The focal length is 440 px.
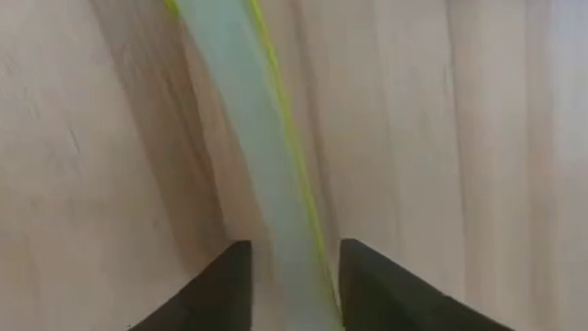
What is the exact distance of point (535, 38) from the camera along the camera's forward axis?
0.120 meters

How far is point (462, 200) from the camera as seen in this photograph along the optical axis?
0.123 m

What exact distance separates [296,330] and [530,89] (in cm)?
8.7

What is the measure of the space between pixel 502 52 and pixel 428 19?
0.023 metres

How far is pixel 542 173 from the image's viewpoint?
0.128 metres

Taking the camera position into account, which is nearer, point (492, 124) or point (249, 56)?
point (249, 56)

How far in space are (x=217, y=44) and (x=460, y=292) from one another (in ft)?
0.313

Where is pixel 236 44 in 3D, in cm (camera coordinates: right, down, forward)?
(-1.3, -2.6, 9.4)

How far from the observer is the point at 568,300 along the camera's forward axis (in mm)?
138

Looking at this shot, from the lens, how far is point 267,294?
0.110 meters

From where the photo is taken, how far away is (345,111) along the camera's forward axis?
0.364 ft

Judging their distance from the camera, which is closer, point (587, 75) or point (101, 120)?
point (101, 120)

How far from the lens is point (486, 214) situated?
12.6cm

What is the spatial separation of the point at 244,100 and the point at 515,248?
0.089 m

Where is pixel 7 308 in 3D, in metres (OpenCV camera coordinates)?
(-0.069, 0.034, 0.099)

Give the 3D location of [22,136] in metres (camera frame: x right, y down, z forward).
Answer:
(-0.061, -0.006, 0.094)

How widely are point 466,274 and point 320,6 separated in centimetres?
8.3

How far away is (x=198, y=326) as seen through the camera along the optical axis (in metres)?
0.062

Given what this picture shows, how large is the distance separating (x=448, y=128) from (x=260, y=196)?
5.3 centimetres

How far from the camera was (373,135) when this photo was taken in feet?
0.373

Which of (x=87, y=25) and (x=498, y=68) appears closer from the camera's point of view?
(x=87, y=25)
